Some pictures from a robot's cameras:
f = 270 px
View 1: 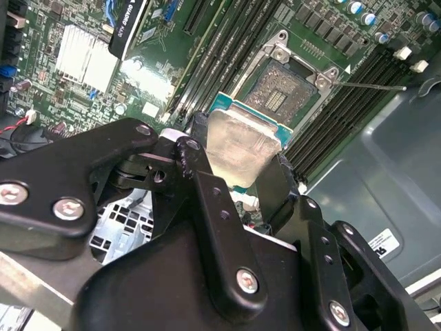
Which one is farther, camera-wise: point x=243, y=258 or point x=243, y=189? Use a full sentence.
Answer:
Of the two, point x=243, y=258 and point x=243, y=189, the farther is point x=243, y=189.
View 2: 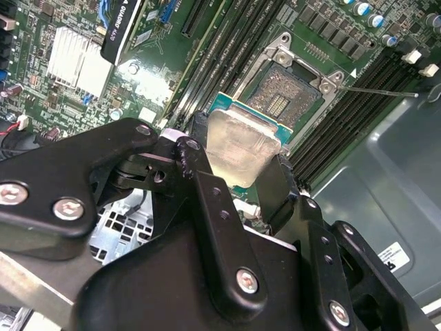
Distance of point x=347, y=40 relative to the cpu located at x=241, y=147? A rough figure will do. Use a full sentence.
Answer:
distance from the cpu located at x=241, y=147 to point x=347, y=40 is roughly 14cm
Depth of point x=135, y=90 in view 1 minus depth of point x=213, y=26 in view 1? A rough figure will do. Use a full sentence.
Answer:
Depth-wise, point x=135, y=90 in view 1 exceeds point x=213, y=26 in view 1 by 3cm.
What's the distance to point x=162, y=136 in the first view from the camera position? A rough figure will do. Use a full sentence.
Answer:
Point x=162, y=136 in the first view is at a depth of 12cm.
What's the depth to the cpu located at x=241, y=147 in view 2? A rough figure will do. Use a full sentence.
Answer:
The estimated depth of the cpu located at x=241, y=147 in view 2 from the camera is 15cm.
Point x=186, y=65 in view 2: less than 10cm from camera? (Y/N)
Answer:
N.
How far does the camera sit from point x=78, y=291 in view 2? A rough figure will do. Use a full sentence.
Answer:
Point x=78, y=291 in view 2 lies at roughly 6cm from the camera.
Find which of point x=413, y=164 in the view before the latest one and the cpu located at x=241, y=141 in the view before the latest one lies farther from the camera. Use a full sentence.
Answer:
Looking at point x=413, y=164 in the view before the latest one and the cpu located at x=241, y=141 in the view before the latest one, the one further back is point x=413, y=164 in the view before the latest one.
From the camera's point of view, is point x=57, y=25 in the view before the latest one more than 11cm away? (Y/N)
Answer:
Y.
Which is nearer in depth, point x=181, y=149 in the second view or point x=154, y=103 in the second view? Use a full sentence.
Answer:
Weighing point x=181, y=149 in the second view against point x=154, y=103 in the second view for camera distance, the nearer is point x=181, y=149 in the second view.
